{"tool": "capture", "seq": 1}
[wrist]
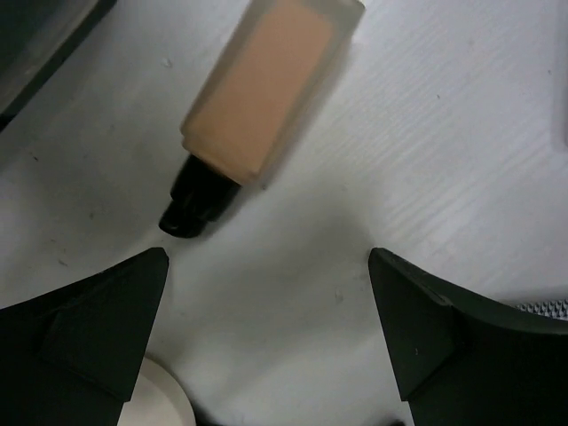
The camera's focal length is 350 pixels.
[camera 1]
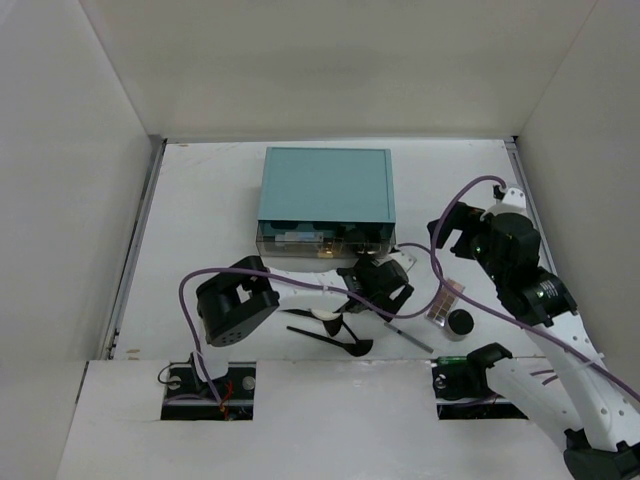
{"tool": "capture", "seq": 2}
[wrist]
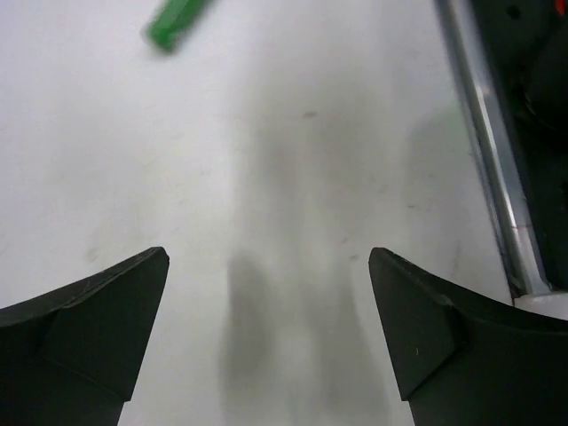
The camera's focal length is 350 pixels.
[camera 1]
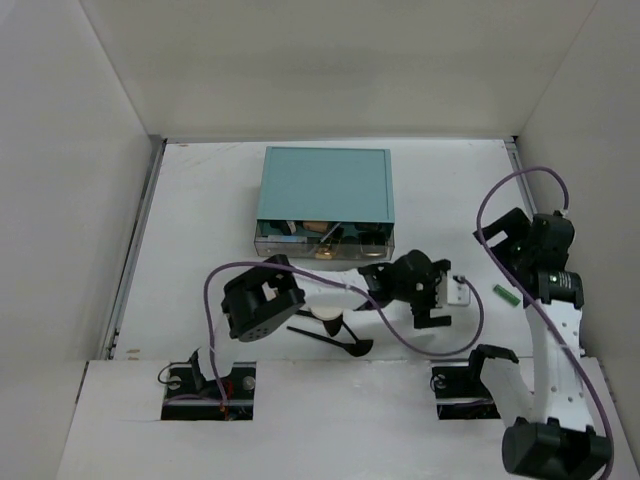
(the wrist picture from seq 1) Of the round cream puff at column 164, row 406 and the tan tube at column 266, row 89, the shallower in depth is the tan tube.
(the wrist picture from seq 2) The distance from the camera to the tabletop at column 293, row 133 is 8.3 inches.
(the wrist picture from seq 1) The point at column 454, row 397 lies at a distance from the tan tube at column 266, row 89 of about 4.0 inches.
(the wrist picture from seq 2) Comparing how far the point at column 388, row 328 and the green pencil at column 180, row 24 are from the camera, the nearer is the point at column 388, row 328.
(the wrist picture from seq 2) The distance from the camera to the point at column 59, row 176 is 9.3 inches.
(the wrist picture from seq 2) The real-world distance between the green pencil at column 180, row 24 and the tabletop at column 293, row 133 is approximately 4.4 inches.
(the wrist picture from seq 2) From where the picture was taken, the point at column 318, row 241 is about 7.8 inches away.
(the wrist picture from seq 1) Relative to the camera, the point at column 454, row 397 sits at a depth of 3.1 inches.
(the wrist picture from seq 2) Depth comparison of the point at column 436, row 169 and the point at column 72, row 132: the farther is the point at column 72, row 132.
